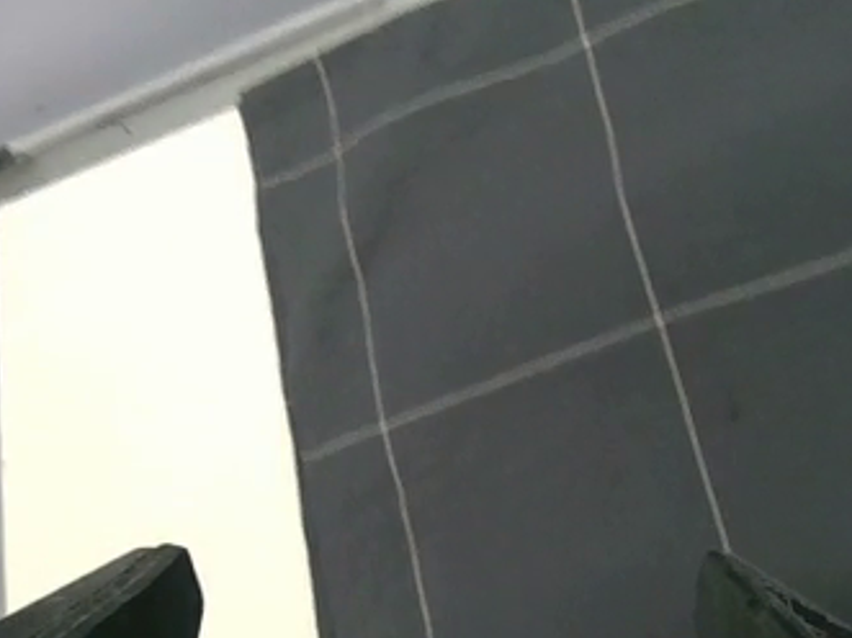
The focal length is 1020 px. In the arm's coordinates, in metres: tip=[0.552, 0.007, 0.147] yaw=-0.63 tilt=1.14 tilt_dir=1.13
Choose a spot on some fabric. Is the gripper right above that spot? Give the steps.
Fabric: pixel (812, 225)
Where the gripper would land: (633, 612)
Offset right in the image ~ 0.050 m
Offset up in the image ~ 0.101 m
Image right, in the arm's axes = (cos(yaw), sin(yaw)) = (cos(-0.63), sin(-0.63)) = (0.808, -0.589)
Image up, in the arm's axes = (-sin(yaw), cos(yaw)) = (0.589, 0.808)
Move = offset right * image right + offset up * image up = 0.050 * (0.808, -0.589) + 0.101 * (0.589, 0.808) = (0.100, 0.052) m
Goal = tip + move = (0.552, 0.007) + (0.100, 0.052) = (0.652, 0.059) m
Distance to move = sqrt(0.100**2 + 0.052**2) = 0.113 m
Lined up (within 0.02 m)? 0.113 >= 0.02, so no
